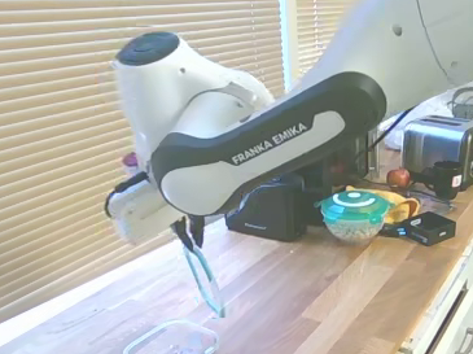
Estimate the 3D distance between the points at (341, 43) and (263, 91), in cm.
16.5
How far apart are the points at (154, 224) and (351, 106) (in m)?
0.379
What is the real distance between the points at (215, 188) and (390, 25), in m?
0.219
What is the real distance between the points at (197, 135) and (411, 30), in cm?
22.3
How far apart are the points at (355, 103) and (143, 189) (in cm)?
34.5
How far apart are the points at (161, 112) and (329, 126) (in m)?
0.221
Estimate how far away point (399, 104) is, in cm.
44.4
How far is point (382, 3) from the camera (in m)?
0.413
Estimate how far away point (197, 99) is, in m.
0.558
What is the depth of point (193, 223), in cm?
77.4
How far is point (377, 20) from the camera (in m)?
0.413
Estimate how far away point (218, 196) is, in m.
0.515
